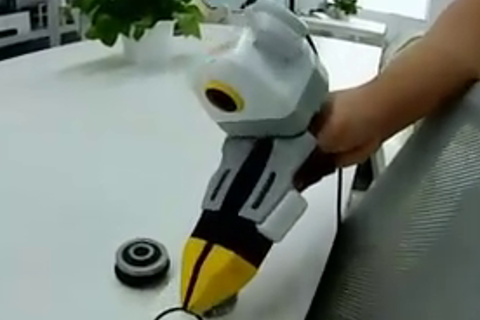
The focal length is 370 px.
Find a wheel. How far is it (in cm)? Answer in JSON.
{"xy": [145, 258], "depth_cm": 27.8}
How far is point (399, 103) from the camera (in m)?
0.261
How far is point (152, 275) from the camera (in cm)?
27.3
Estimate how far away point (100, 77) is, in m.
0.872
